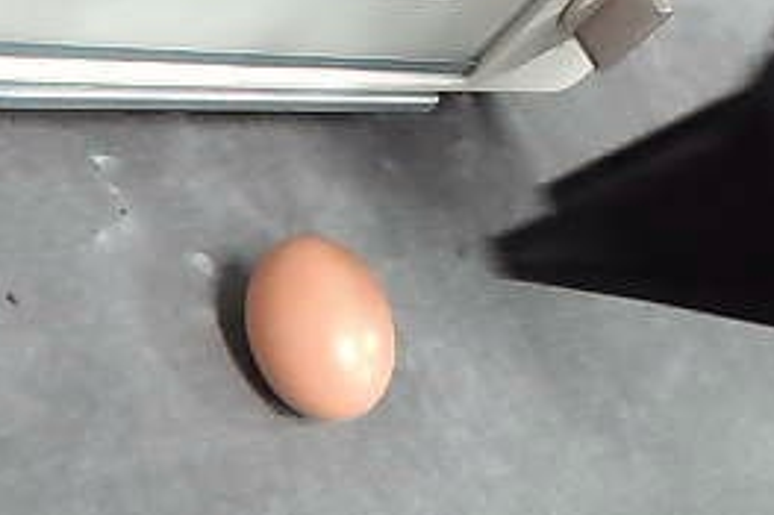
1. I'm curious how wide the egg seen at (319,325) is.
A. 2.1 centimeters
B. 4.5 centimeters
B
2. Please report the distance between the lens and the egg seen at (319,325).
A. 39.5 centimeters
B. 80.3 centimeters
A
